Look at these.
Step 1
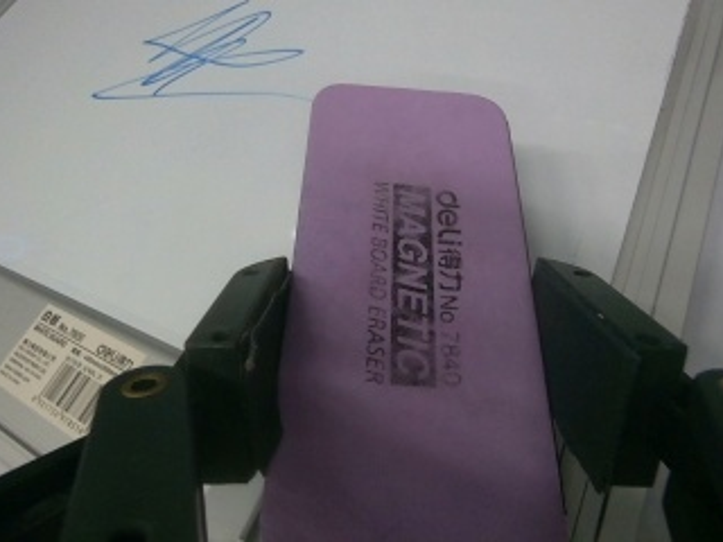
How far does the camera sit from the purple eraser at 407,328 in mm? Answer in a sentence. It's roughly 88 mm from the lens.
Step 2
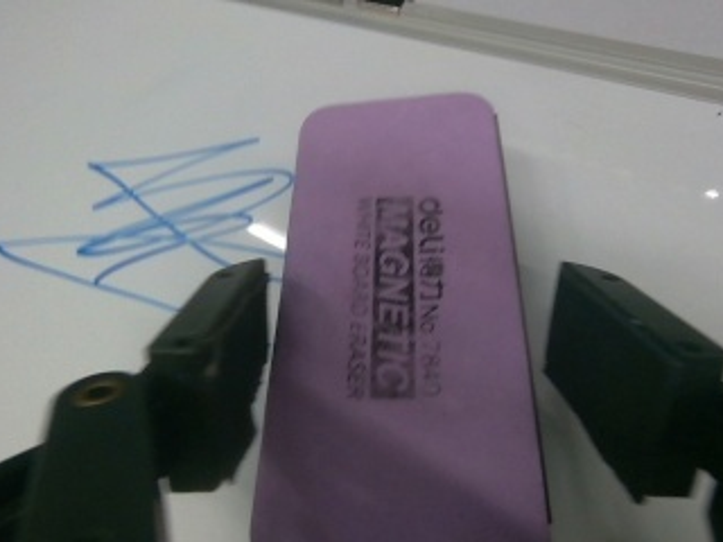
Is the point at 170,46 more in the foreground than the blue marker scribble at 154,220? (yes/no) no
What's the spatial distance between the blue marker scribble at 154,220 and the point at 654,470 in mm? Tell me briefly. About 148 mm.
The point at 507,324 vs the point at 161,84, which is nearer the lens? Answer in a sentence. The point at 507,324 is nearer the lens.
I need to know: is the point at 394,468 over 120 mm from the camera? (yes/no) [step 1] no
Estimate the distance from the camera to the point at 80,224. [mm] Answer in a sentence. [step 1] I'd estimate 209 mm.
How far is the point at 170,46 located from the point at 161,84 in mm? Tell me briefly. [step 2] 23 mm or so.
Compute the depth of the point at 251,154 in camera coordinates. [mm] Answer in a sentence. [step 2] The camera is 166 mm from the point at 251,154.
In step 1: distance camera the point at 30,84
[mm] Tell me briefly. Roughly 283 mm from the viewpoint.
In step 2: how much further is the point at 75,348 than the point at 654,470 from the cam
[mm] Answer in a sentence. It's 73 mm deeper.
